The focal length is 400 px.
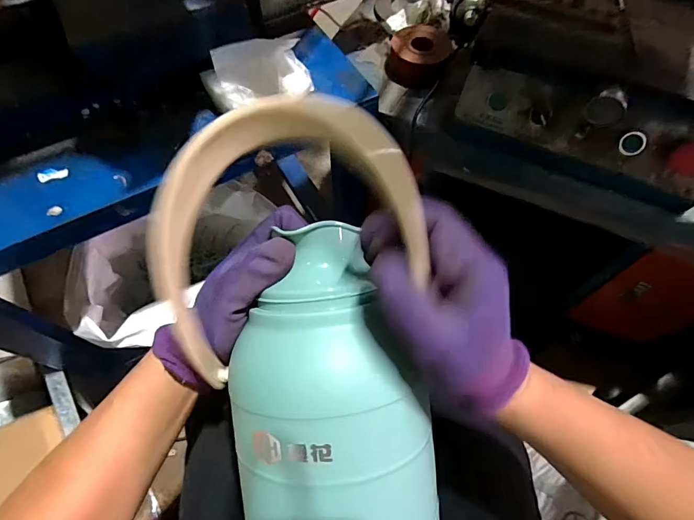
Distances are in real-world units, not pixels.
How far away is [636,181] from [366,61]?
46.0 centimetres

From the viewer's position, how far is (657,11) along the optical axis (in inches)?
19.71

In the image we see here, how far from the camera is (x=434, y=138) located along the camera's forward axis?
2.111 ft

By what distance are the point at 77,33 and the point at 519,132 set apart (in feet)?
1.913

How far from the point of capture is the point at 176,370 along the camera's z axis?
0.944 ft

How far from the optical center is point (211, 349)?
284 millimetres

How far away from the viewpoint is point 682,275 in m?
0.776

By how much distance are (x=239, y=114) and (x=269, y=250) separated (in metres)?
0.088

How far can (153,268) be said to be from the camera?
0.228 m

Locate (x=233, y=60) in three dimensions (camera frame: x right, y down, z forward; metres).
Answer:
(-0.138, -0.242, 0.483)

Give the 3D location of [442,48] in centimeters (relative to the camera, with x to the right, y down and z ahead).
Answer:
(15.7, -34.6, 65.0)

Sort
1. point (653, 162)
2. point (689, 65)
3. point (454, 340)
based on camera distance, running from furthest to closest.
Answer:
point (653, 162)
point (689, 65)
point (454, 340)

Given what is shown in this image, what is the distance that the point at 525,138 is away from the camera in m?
0.577

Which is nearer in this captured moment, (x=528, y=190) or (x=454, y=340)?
(x=454, y=340)

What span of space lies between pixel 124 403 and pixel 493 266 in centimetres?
26.5

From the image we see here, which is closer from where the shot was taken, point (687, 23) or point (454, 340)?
point (454, 340)

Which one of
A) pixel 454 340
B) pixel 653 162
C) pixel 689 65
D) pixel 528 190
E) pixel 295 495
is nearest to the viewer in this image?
pixel 454 340

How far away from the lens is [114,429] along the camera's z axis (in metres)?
0.274

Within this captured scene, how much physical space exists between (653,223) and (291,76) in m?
0.550

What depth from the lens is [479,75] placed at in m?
0.552

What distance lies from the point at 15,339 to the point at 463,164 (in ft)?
2.447

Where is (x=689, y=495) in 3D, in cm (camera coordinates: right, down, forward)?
(19.4, 13.3, 22.5)

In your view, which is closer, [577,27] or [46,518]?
[46,518]
